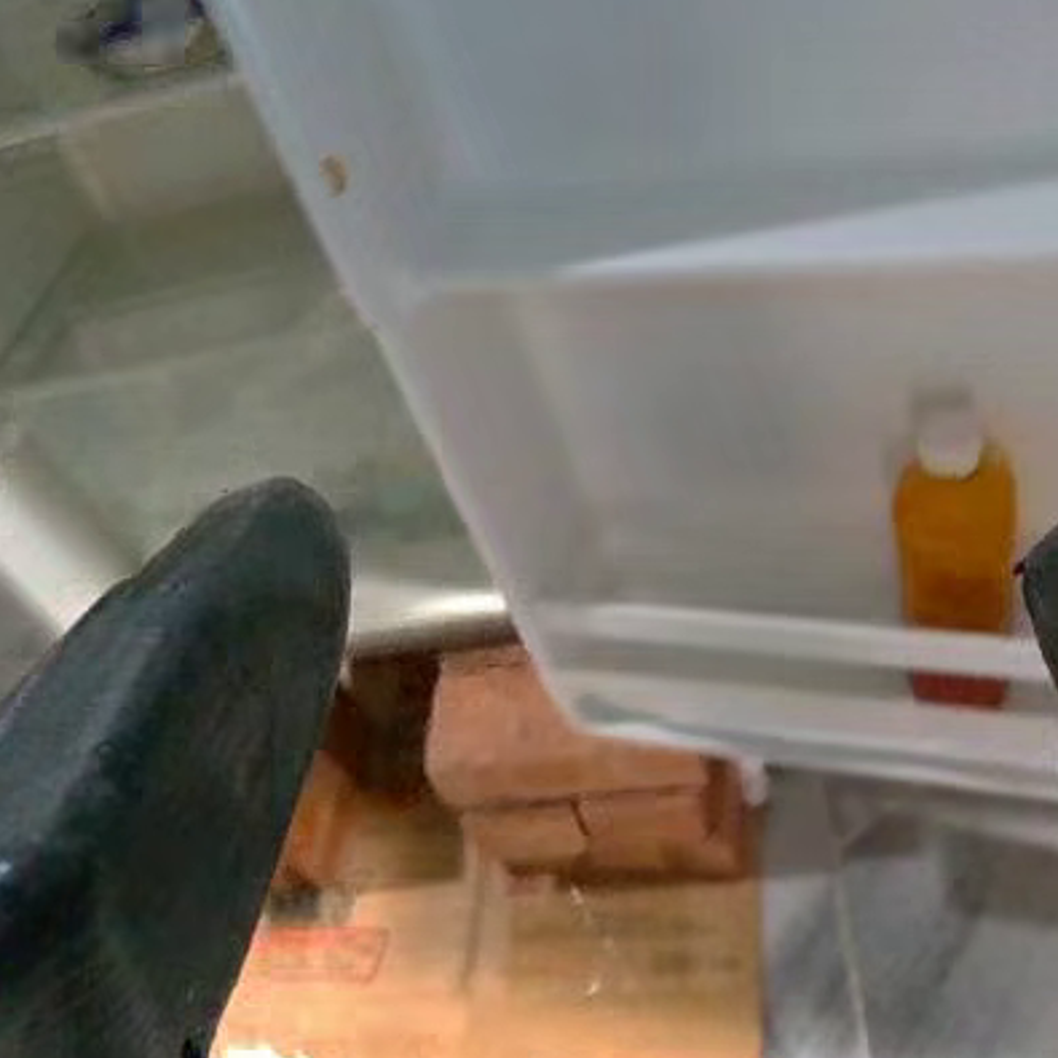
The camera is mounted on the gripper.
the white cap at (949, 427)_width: 3cm
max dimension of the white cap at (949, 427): 4cm
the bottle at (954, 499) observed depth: 52cm
